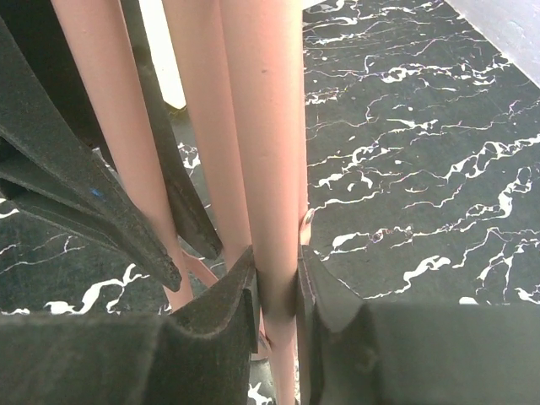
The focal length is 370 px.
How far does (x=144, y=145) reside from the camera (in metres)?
0.119

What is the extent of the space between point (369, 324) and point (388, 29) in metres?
0.597

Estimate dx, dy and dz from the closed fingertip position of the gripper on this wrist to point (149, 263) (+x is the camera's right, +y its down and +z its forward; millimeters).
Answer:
(-49, 2, -10)

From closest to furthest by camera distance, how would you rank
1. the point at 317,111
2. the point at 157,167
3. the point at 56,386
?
the point at 56,386 → the point at 157,167 → the point at 317,111

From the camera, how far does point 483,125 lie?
0.445 meters

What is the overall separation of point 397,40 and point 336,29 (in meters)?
0.091

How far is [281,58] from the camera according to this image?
7.6 cm

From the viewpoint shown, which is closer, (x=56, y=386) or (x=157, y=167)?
(x=56, y=386)

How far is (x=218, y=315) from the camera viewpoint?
0.255 ft

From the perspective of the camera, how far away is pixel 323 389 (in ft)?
0.196

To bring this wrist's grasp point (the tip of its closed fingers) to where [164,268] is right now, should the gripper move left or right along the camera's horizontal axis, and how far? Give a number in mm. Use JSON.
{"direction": "left", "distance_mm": 43}

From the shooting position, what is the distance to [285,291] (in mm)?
122

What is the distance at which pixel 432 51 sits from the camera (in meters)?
0.516

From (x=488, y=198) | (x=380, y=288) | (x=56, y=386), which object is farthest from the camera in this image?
(x=488, y=198)

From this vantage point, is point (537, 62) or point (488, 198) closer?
point (488, 198)

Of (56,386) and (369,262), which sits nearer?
(56,386)

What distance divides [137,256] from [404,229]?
0.290 m

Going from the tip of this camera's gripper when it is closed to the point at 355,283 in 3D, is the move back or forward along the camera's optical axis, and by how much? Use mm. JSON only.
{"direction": "forward", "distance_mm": 185}

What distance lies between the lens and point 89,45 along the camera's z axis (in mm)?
96

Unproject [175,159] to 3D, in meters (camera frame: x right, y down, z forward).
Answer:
(-0.035, -0.016, 0.137)

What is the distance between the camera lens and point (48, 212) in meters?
0.151

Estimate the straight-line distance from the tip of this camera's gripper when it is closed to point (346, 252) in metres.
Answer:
0.216

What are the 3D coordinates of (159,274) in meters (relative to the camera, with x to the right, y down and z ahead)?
(-0.042, 0.028, 0.142)

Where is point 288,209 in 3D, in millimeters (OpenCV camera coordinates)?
(5, 2, 101)

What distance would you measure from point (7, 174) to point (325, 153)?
1.062 ft

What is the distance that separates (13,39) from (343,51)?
0.472 m

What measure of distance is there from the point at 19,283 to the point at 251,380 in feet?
1.075
